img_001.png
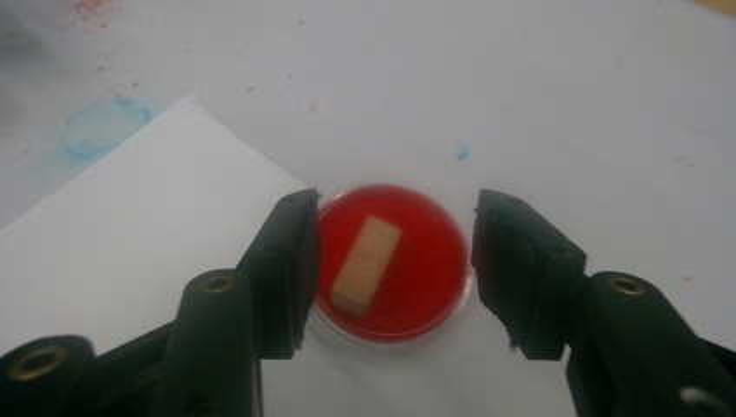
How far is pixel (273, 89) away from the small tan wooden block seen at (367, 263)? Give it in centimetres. 14.7 centimetres
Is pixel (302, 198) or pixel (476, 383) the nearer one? Pixel (302, 198)
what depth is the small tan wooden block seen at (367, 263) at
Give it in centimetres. 14.8 centimetres
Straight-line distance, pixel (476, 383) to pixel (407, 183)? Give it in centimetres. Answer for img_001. 10.5 centimetres
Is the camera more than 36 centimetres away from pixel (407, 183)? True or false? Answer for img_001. False
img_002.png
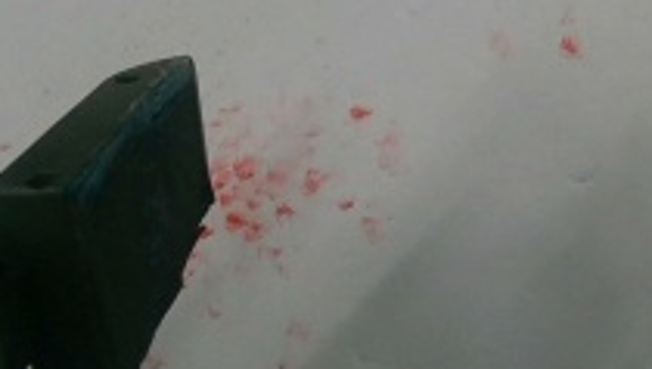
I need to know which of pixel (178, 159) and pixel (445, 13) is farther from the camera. Pixel (445, 13)
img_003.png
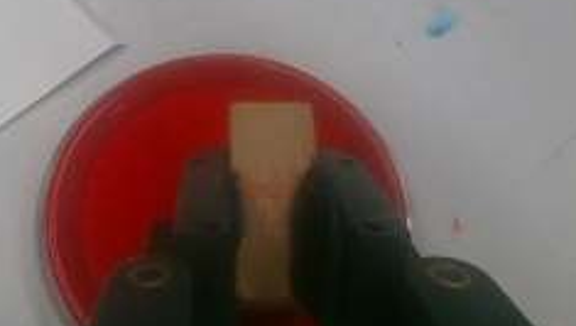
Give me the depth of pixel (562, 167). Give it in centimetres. 14.5 centimetres
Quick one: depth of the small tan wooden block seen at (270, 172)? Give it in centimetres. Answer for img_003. 9.6 centimetres
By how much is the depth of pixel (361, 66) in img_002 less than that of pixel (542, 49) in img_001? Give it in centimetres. 12.8 centimetres
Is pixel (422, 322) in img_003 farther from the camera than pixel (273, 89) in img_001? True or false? False
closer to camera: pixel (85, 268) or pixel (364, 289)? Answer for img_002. Pixel (85, 268)
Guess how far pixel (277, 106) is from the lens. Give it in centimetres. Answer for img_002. 15.0 centimetres
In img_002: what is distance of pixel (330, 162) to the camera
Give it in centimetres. 14.0 centimetres
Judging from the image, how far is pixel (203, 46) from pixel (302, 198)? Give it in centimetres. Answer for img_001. 21.7 centimetres
